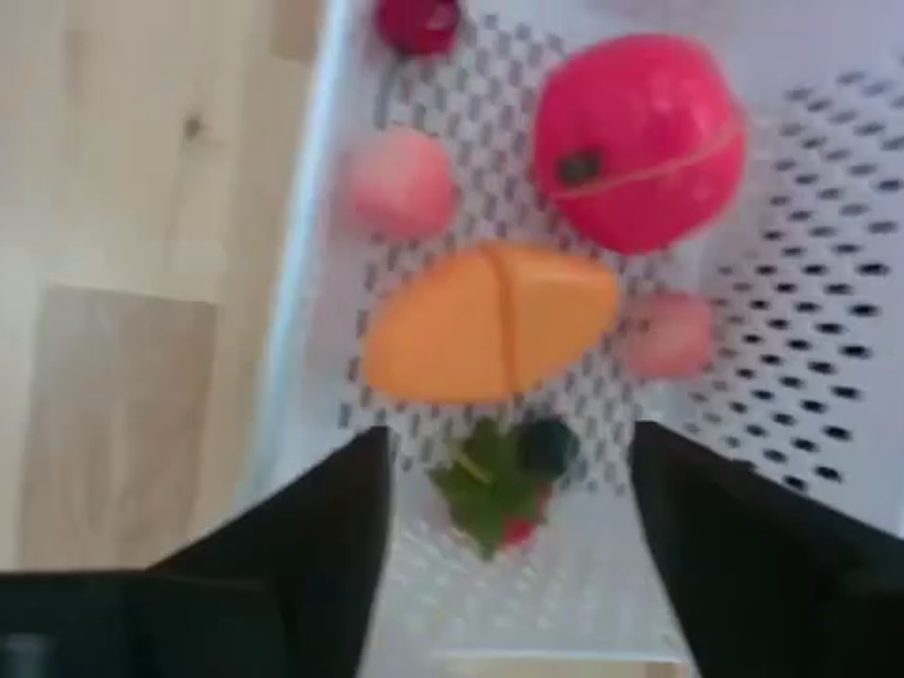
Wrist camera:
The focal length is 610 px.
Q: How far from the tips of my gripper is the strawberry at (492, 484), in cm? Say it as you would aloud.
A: Eight centimetres.
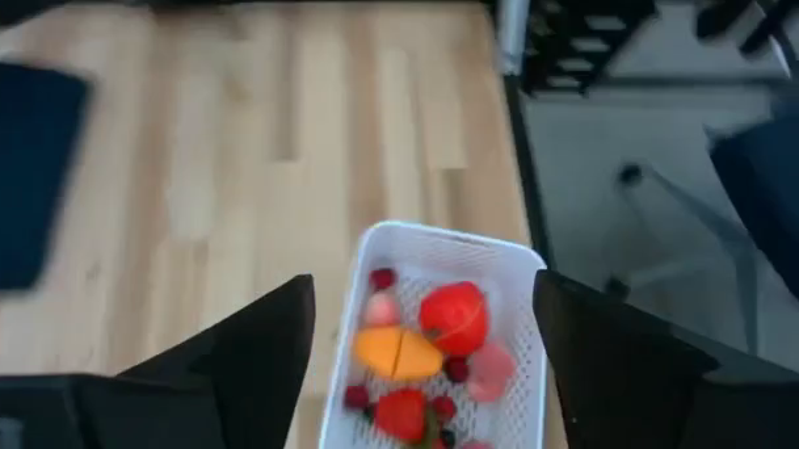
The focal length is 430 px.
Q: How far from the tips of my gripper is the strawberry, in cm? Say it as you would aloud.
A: Twenty-six centimetres.
